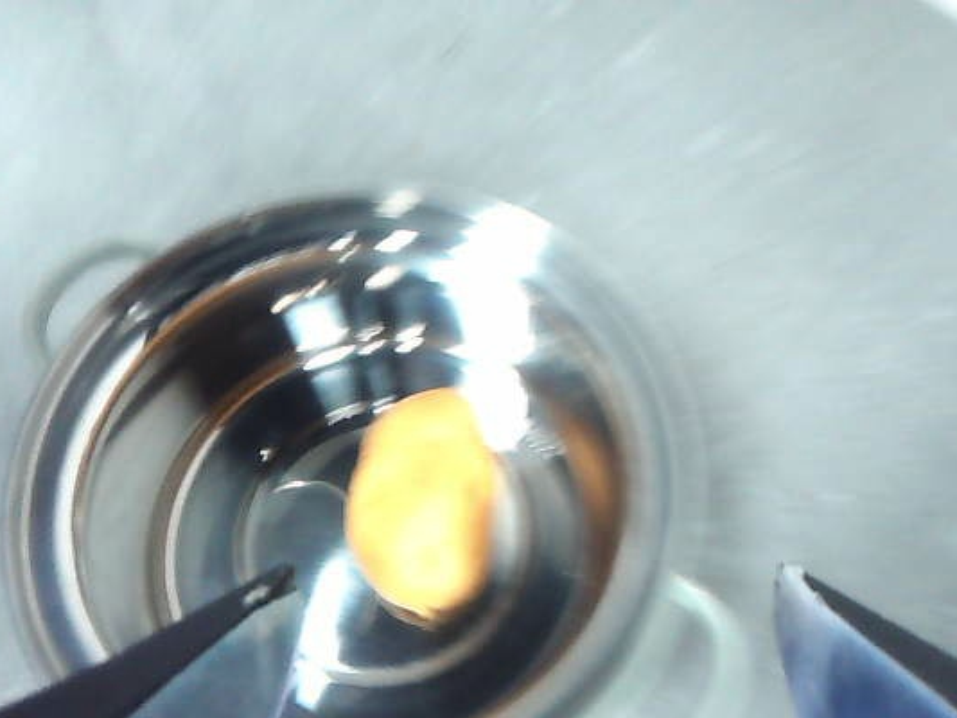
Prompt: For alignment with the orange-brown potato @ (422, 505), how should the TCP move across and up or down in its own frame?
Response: The alignment correction needed for the orange-brown potato @ (422, 505) in the gripper's frame is 1.8 inches left and 2.7 inches down.

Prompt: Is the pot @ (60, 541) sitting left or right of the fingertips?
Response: With the gripper as reference, the pot @ (60, 541) sits to the left.

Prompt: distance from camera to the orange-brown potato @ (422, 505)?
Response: The distance between the lens and the orange-brown potato @ (422, 505) is 12.3 inches.

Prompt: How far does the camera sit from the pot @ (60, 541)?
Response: The range from the camera to the pot @ (60, 541) is 11.1 inches.

